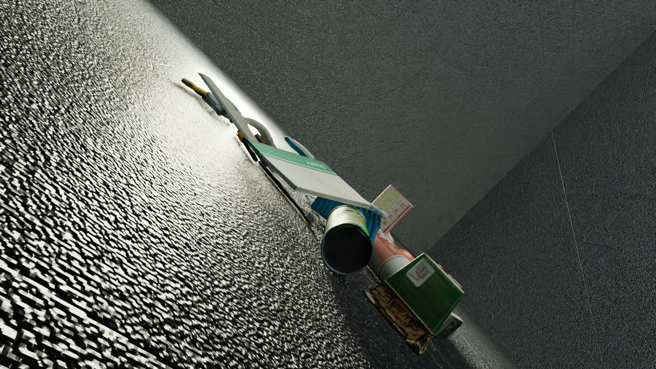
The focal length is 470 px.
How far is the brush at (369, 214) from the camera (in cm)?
95.9
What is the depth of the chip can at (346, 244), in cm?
72.7
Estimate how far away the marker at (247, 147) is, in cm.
88.5
